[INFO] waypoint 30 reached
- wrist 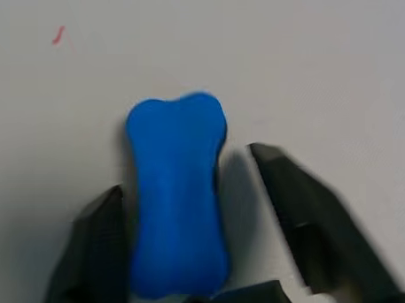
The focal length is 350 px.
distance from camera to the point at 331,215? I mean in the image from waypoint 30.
8.8 cm.

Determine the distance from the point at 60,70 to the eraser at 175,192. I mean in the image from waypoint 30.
9.0 cm.

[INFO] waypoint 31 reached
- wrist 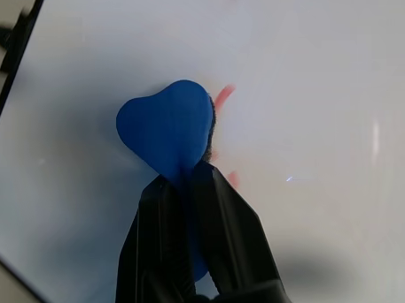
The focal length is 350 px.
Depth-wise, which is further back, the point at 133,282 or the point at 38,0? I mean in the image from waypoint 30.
The point at 38,0.

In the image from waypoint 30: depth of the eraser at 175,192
12.6 cm.

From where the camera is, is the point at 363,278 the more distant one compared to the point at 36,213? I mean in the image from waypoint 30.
No.

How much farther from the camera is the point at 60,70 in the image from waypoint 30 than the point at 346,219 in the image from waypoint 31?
2.2 cm.

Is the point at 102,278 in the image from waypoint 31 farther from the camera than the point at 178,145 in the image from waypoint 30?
Yes.

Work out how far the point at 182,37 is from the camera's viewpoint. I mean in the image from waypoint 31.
15.3 cm.

